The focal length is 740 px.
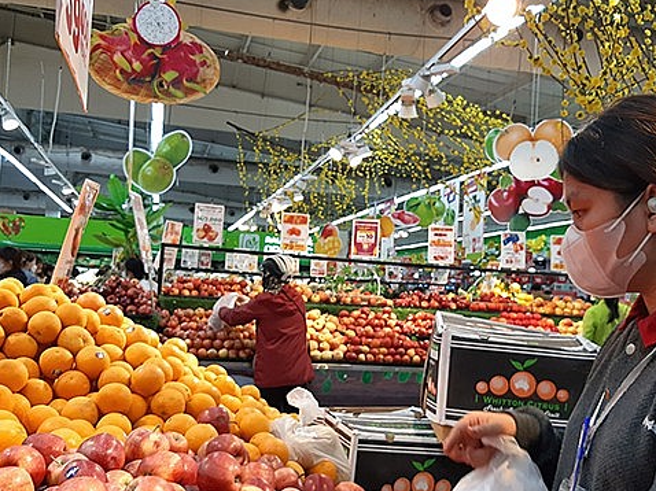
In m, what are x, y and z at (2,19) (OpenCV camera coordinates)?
(-6.85, -4.73, 15.98)

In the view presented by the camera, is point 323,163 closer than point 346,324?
No

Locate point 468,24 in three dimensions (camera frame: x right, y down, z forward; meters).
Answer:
(1.34, -2.09, 7.05)

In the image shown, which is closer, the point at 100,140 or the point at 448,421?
the point at 448,421

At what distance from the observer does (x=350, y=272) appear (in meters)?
11.9

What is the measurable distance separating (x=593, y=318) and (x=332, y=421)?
3.67 meters

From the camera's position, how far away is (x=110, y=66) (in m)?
6.08

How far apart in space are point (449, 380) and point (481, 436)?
0.97 m

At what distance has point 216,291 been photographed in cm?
842

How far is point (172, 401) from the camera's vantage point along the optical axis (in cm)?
256

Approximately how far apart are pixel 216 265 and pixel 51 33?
606 cm

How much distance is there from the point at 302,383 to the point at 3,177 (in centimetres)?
2737

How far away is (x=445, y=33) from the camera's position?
10.7 metres

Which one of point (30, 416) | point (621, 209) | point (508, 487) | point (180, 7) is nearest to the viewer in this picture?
point (621, 209)

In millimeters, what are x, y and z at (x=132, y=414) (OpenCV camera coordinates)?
(-675, 587, 2535)

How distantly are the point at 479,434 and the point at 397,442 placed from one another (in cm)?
75

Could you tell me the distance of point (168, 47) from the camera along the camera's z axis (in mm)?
6177

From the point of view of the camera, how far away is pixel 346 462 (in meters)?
2.36

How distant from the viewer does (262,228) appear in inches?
1501

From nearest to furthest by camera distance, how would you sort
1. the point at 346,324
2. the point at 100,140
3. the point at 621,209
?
the point at 621,209
the point at 346,324
the point at 100,140

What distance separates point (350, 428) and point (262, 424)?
1.00ft

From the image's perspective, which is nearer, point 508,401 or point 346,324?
point 508,401

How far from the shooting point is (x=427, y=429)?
2.52m
